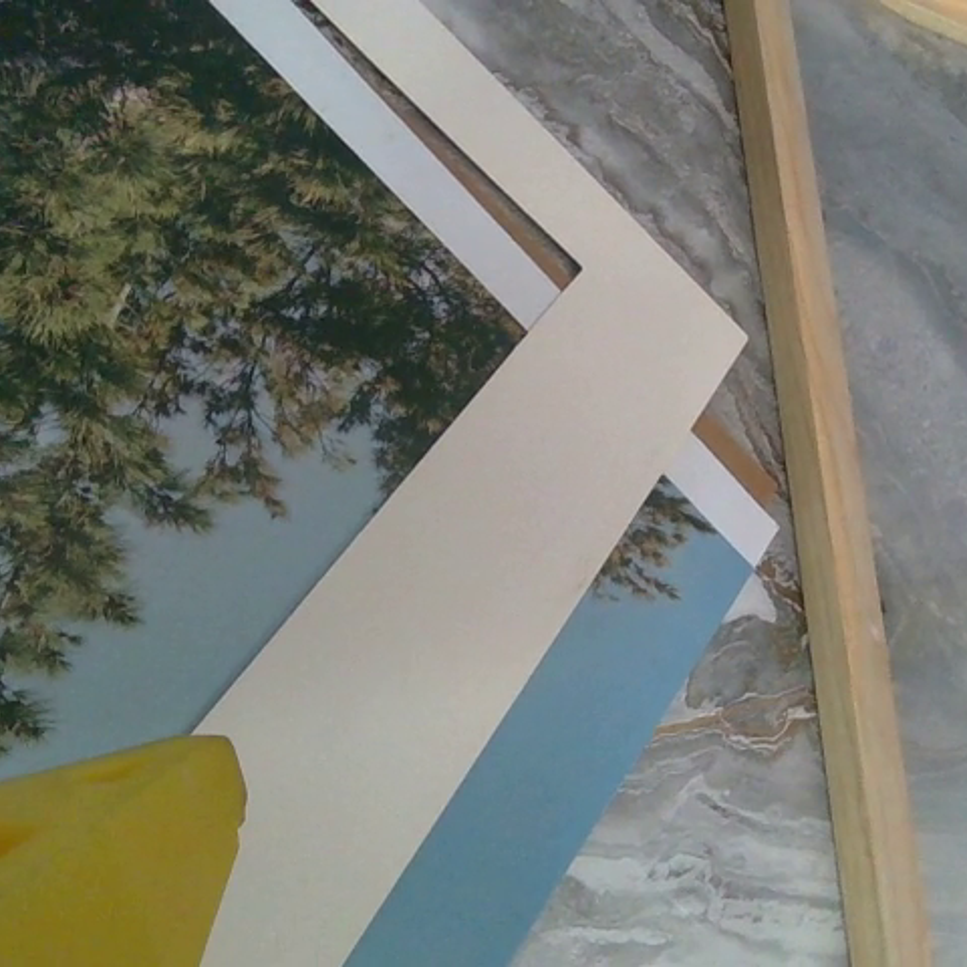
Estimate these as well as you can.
**Question:** My fingers vs the pane at (214, 341): how far apart, left to right?
**Answer:** Left by 0.083m.

**Question:** Is the pane at (214, 341) still farther away than 0.14m along the line the tool tip is pointing? Yes or no?
**Answer:** No.

